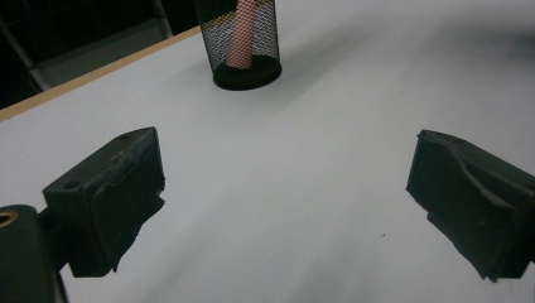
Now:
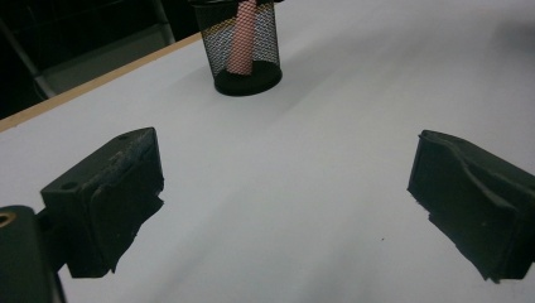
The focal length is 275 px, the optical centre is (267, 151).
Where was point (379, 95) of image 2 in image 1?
[379, 91]
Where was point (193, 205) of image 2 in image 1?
[192, 199]
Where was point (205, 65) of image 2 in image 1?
[204, 58]
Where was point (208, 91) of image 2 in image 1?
[207, 85]
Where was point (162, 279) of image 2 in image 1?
[160, 274]
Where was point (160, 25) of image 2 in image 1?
[158, 20]
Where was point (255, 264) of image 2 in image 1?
[255, 259]
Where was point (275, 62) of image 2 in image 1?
[275, 56]
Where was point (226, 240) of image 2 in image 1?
[225, 235]
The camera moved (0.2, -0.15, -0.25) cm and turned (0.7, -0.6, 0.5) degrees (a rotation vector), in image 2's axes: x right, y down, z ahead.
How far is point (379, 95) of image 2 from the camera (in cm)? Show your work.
Match in image 1: (379, 91)
Lens distortion: small
Without the rotation = (379, 91) rotated by (-0.7, 0.6, -0.5) degrees = (382, 93)
Parallax in x = 382 - 379 = 3 px, too small to triangulate
Depth by eye ~ 27.5 cm
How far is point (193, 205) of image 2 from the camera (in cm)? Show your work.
Match in image 1: (192, 199)
Lens distortion: small
Without the rotation = (192, 199) rotated by (-0.7, 0.6, -0.5) degrees = (195, 203)
Parallax in x = 195 - 193 = 2 px, too small to triangulate
Depth by eye ~ 19.6 cm
